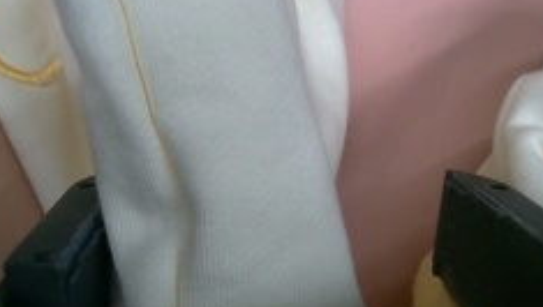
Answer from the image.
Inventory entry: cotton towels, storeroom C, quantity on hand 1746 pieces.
- Need depth of the point at <398, 98> from the camera.
- 6.0 inches.
- What's the difference between how far the point at <541, 158> is and how far the point at <79, 261> is from the camera?
- 1.4 inches.
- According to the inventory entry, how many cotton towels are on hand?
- 1746 pieces
- Is the point at <31, 17> set back farther from the camera than the cream cloth at <216, 183>?
- Yep.
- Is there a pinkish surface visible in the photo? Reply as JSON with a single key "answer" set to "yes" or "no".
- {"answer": "yes"}
- Checking: how far is the point at <181, 294> from my camera right now?
- 2.5 inches.
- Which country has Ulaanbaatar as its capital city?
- Ulaanbaatar is the capital of Mongolia.
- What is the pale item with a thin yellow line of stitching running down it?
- It is a piece of soft fabric, possibly part of a garment.
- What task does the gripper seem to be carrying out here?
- Handling or folding cloth
